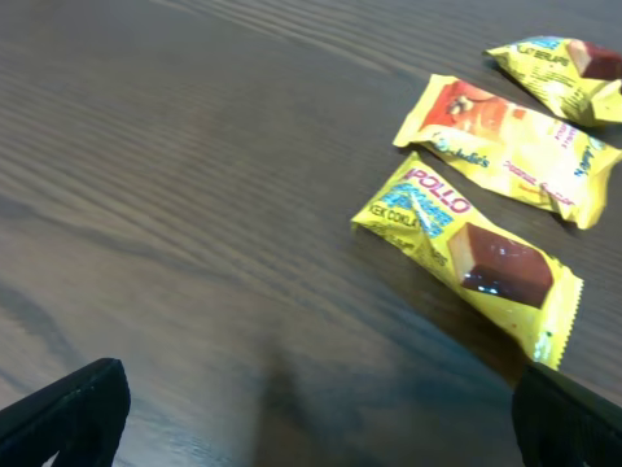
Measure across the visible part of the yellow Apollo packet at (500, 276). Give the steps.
True size: about 10.5 cm
Edges: (382, 187), (571, 329)
Size in pixels = sqrt((571 - 382)^2 + (329 - 187)^2) = 236 px
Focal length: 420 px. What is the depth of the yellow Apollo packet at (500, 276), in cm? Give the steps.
Distance = focal length * true size / size in pixels = 420 * 10.5 / 236 = 18.7 cm
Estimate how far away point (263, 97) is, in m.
0.269
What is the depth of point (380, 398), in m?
0.178
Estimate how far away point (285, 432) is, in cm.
17.0
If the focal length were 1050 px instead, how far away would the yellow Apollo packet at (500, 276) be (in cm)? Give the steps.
Distance = focal length * true size / size in pixels = 1050 * 10.5 / 236 = 46.7 cm
